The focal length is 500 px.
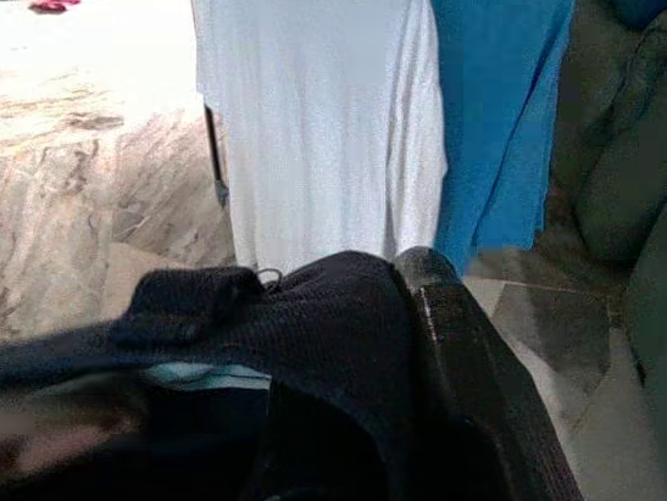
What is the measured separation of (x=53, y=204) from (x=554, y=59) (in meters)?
1.247

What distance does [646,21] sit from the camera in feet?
2.748

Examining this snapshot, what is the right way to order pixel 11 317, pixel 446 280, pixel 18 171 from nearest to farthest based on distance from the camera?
pixel 446 280 → pixel 11 317 → pixel 18 171

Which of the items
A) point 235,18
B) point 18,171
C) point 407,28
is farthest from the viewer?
point 18,171

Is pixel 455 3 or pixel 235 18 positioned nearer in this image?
pixel 455 3

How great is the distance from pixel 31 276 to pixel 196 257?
14.73 inches

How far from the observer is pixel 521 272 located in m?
1.074

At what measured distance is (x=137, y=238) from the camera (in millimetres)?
1198

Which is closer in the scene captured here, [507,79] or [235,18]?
[507,79]

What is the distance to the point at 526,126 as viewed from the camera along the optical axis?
20.16 inches

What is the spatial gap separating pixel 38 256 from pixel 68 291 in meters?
0.151

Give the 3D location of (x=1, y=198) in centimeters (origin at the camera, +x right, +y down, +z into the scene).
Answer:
(-87.0, -13.7, 131.4)

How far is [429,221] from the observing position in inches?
23.01

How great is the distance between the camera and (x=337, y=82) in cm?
56.4

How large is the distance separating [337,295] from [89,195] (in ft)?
4.602

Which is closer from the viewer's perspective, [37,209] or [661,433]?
[661,433]

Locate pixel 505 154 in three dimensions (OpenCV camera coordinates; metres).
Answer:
(0.189, -0.106, 0.538)

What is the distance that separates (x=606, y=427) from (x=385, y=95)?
72.1 centimetres

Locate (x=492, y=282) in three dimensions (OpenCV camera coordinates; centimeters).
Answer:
(34.4, 6.9, 106.2)

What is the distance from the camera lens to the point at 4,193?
4.357ft

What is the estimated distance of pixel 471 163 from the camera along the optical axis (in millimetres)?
557

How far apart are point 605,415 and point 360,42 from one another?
774 millimetres

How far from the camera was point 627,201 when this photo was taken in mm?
894
